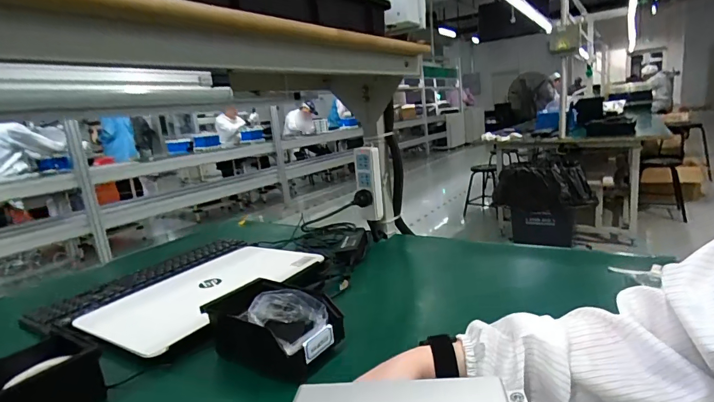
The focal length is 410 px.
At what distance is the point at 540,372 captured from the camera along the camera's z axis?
0.339 meters

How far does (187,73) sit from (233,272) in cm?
47.2

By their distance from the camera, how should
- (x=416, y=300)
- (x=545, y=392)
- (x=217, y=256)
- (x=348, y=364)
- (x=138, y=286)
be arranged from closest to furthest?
(x=545, y=392) → (x=348, y=364) → (x=416, y=300) → (x=138, y=286) → (x=217, y=256)

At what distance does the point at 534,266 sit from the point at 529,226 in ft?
6.324

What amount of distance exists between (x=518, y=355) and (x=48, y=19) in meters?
0.484

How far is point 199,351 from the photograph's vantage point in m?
0.580

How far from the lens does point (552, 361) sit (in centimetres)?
33.1

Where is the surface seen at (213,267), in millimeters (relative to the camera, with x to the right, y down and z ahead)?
(-294, 137, 860)

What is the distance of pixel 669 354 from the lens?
0.310m

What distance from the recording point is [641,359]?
32.0cm

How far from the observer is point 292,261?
0.849 metres

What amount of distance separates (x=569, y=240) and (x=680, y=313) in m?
2.562

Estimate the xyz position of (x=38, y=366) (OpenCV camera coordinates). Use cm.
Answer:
(-37.5, 19.5, 50.5)

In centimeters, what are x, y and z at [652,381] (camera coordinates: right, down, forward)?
(23.7, 14.4, 31.2)

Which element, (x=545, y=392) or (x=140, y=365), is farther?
(x=140, y=365)

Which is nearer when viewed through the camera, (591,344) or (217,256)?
(591,344)

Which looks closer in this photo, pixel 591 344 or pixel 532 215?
pixel 591 344

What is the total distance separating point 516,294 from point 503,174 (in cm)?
206.2

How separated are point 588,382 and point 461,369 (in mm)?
104

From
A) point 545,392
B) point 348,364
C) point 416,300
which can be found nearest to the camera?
point 545,392

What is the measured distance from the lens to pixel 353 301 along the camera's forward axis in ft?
2.349

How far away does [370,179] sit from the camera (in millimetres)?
934

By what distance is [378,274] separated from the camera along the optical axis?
77.5 cm
